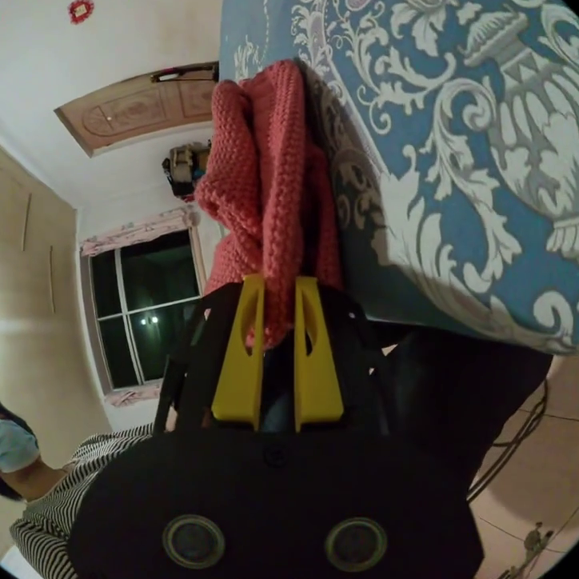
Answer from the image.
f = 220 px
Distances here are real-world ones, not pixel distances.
The direct distance between the point at (133, 255) and the point at (115, 289) works out to 3.6 ft.
The point at (121, 281) lies at roughly 17.3 ft from the camera.
The scene depth at the point at (156, 261) is 18.3 ft.
The real-world distance between the point at (189, 285) and the point at (121, 281) is approximately 6.7 ft.
